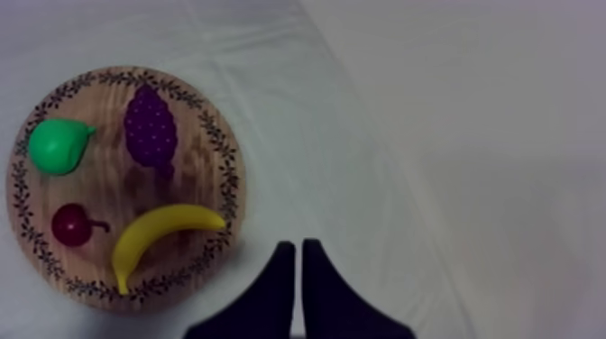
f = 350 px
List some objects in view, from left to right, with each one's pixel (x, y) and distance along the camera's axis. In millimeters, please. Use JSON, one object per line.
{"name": "green pear", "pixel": [55, 146], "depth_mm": 297}
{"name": "red cherry", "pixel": [71, 225], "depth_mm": 296}
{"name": "purple grape bunch", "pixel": [150, 127], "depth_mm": 361}
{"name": "yellow banana", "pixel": [158, 223], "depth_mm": 350}
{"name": "round wooden board", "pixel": [207, 160], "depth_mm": 425}

